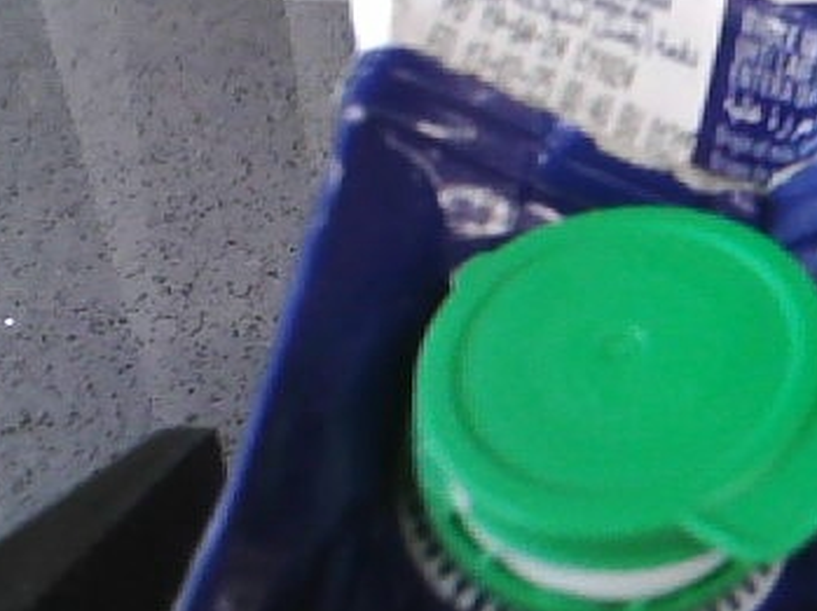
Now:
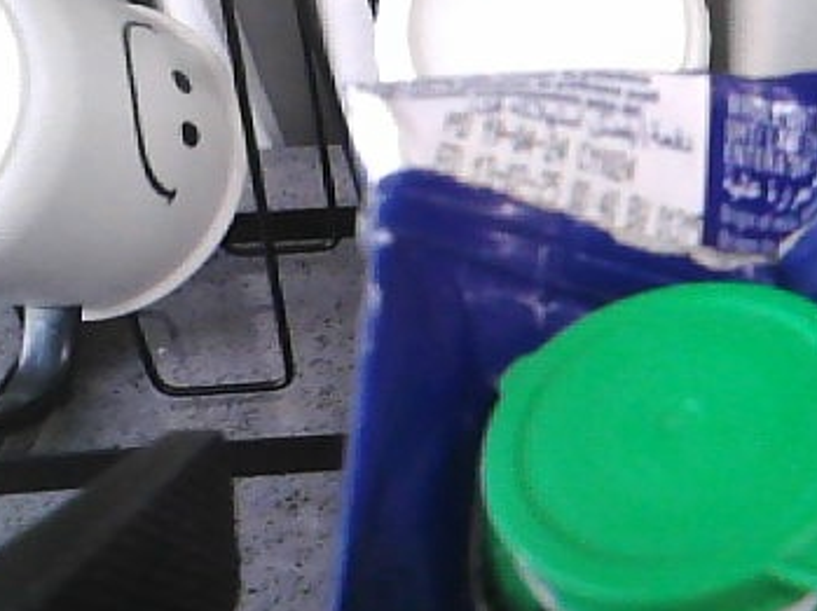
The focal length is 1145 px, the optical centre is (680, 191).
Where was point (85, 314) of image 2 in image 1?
hidden
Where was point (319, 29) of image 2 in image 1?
out of view
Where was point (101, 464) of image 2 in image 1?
hidden
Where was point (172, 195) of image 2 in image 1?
out of view
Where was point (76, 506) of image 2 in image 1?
on the gripper
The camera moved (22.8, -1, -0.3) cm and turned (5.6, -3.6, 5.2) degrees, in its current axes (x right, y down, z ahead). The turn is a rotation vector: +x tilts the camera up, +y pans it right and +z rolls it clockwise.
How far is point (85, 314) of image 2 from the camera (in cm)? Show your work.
Match in image 1: hidden, so can't triangulate
Depth by eye ≈ 31.7 cm
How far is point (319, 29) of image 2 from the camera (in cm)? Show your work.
Match in image 1: out of view, so can't triangulate
Depth by eye ≈ 48.3 cm
